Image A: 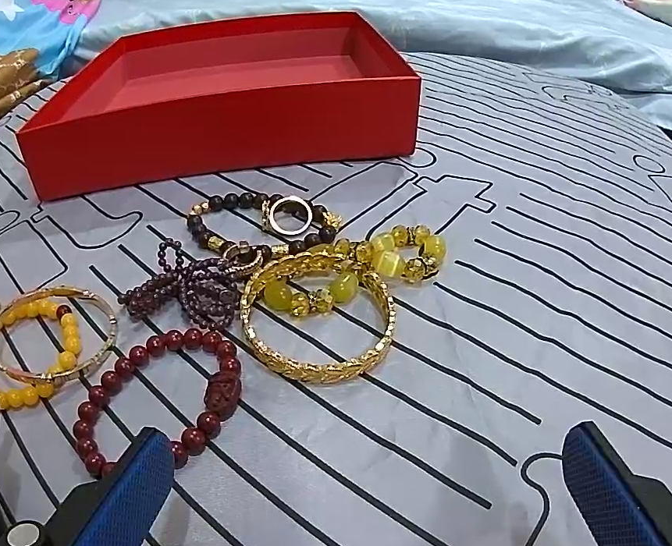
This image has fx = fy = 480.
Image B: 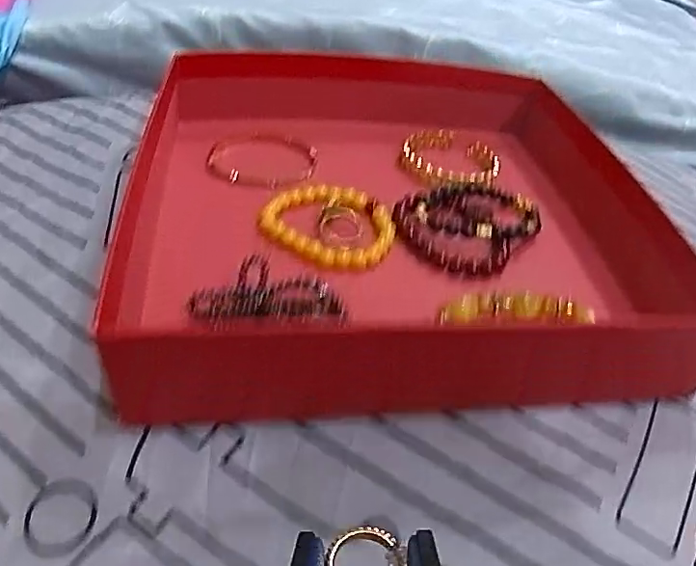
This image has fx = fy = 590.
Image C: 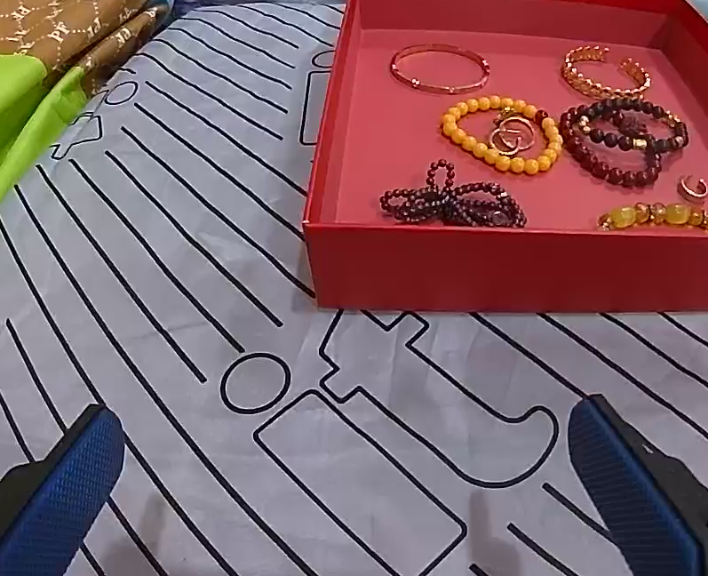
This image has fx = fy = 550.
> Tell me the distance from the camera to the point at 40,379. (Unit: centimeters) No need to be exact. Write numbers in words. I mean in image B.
Twenty centimetres
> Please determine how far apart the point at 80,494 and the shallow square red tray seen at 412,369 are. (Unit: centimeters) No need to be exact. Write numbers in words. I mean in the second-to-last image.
Twelve centimetres
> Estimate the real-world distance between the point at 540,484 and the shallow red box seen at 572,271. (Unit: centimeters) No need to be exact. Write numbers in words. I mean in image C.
Eight centimetres
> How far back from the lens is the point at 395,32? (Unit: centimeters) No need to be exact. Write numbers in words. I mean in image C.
Thirty-five centimetres
